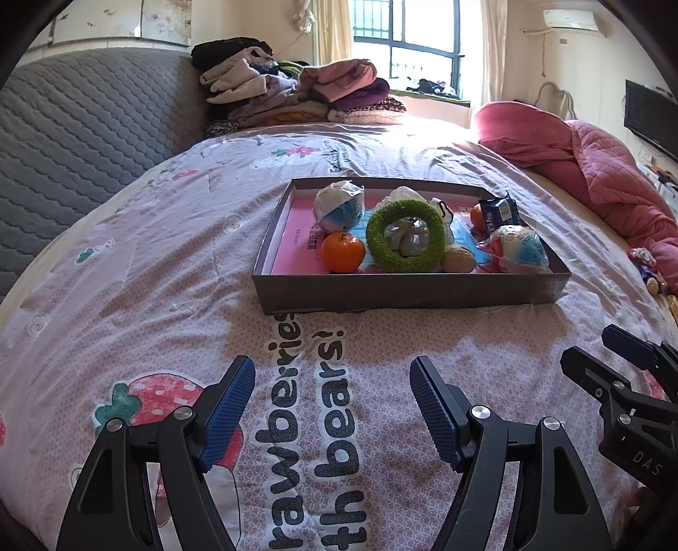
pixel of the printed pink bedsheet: <126, 271>
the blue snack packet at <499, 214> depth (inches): 9.2
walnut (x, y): <458, 260>
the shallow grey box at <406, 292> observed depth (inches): 7.4
